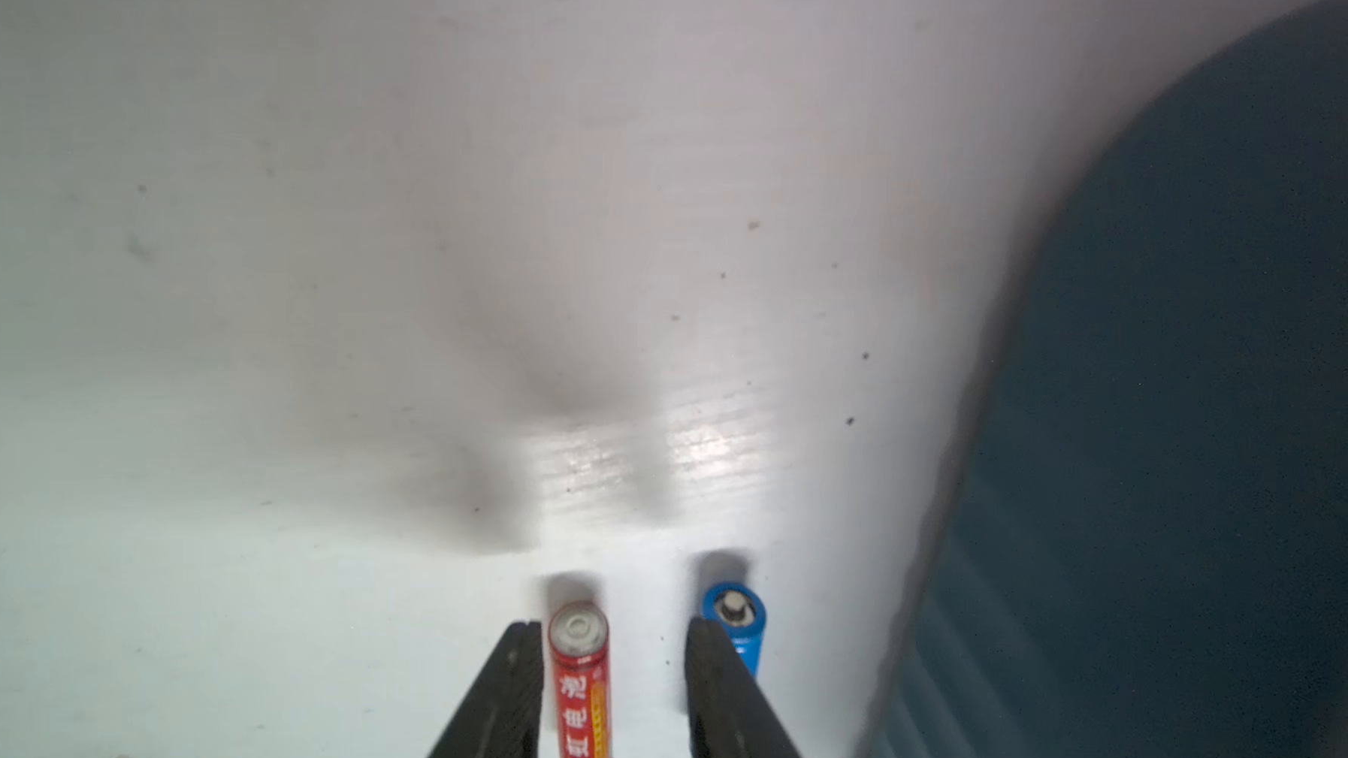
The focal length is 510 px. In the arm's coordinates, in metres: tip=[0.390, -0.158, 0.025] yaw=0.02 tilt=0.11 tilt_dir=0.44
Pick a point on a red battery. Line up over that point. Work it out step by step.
Red battery: at (580, 701)
Where the gripper would land: (613, 570)
Offset right in the picture ≈ -0.008 m
Offset up in the picture ≈ -0.022 m
Picture right, in the arm's axes = (cos(yaw), sin(yaw)) = (cos(0.02), sin(0.02)) = (1.000, 0.020)
Picture up, in the arm's axes = (-sin(yaw), cos(yaw)) = (-0.020, 1.000)
Move = offset right × picture right + offset up × picture up = -0.008 × (1.000, 0.020) + (-0.022) × (-0.020, 1.000) = (-0.008, -0.022) m
Target = tip + move = (0.390, -0.158) + (-0.008, -0.022) = (0.382, -0.180) m
Length of the move = √((-0.008)² + (-0.022)²) = 0.023 m
Lined up before the move (within 0.02 m)? 0.023 ≥ 0.02, so no
